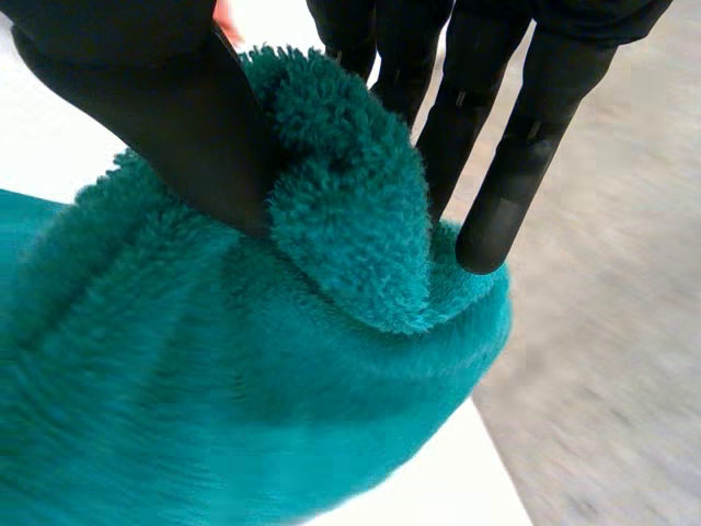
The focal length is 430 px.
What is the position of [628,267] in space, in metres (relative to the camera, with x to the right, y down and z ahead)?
(0.386, 0.012, 0.587)

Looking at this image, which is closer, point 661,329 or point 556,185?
point 661,329

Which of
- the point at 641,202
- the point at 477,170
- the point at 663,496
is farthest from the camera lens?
the point at 477,170

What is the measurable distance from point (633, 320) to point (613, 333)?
0.030m

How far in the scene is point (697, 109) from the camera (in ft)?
1.952

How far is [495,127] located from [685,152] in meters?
0.279

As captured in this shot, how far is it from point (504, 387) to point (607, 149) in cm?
38.9

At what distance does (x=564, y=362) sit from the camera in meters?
0.595

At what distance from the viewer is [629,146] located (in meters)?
0.631

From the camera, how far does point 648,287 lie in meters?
0.566

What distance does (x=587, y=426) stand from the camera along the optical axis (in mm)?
558

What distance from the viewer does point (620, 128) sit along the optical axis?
0.644 m

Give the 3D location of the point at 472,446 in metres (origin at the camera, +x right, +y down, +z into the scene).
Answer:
(0.160, 0.238, 0.545)

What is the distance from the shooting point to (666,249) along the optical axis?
56.7 centimetres

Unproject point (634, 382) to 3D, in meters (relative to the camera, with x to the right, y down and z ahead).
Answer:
(0.367, 0.158, 0.545)

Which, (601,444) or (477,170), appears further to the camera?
(477,170)

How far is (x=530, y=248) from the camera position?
667 mm

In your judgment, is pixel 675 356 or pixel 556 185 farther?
pixel 556 185

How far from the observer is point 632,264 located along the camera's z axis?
585mm

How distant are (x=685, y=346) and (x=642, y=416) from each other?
0.101 m

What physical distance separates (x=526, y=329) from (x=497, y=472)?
0.203 m

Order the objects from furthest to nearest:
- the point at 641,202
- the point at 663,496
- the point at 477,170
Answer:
the point at 477,170 → the point at 641,202 → the point at 663,496

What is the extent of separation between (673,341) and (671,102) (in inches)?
13.53
